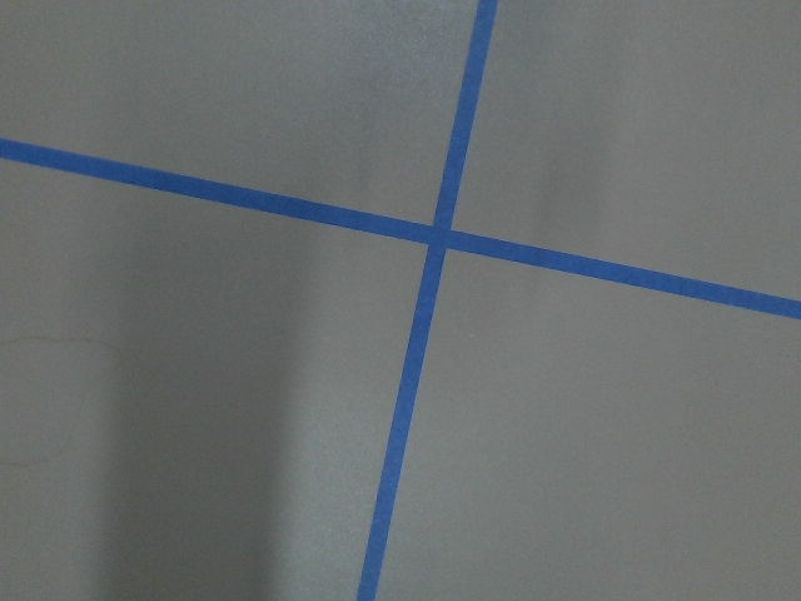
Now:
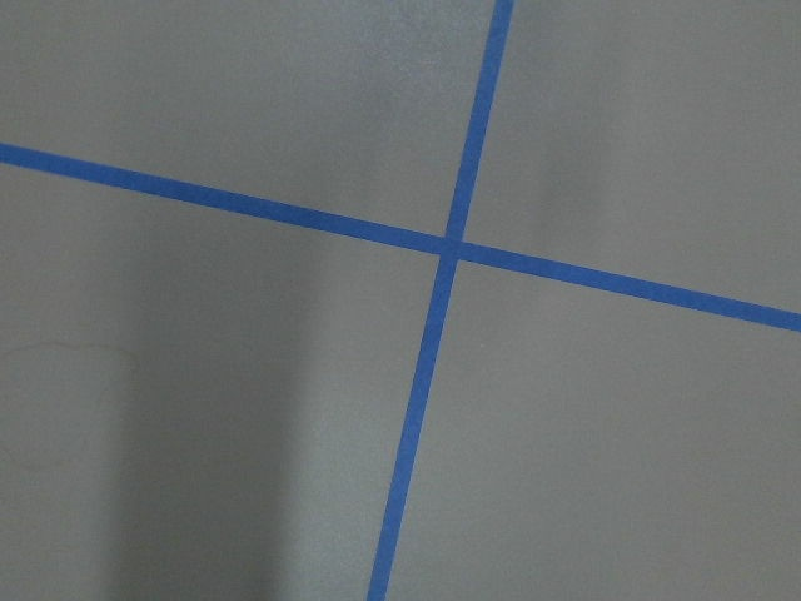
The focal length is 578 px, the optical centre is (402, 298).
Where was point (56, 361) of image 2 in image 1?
[39, 356]
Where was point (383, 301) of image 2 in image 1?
[371, 291]
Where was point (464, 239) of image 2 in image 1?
[454, 228]
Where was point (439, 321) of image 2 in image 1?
[429, 311]
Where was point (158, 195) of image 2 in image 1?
[139, 186]
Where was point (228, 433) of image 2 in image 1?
[215, 427]
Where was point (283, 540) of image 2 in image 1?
[272, 534]
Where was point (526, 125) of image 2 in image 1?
[515, 110]
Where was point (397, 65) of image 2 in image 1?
[382, 50]
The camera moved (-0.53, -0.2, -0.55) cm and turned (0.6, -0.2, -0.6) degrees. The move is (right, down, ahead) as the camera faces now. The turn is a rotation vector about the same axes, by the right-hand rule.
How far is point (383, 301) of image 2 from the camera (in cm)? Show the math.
Same point in image 1: (371, 291)
Lens distortion: small
With the camera's turn undone = (371, 291) rotated by (-0.6, 0.2, 0.6) degrees = (373, 297)
Shift in x = 373 − 383 = -10 px
Pixels from centre = 373 − 402 = -29 px
Depth = (focal length × move right − pixels from centre × move ahead) / shift = (578 × (-0.53) − (-29) × (-0.55)) / (-10) = (-306.34 − 15.95) / (-10) = -322.29 / (-10) = 32.2 cm
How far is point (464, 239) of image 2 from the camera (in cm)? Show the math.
Same point in image 1: (454, 228)
Lens distortion: small
With the camera's turn undone = (454, 228) rotated by (-0.6, 0.2, 0.6) degrees = (457, 235)
Shift in x = 457 − 464 = -7 px, too small to triangulate
Depth by eye ≈ 31.6 cm
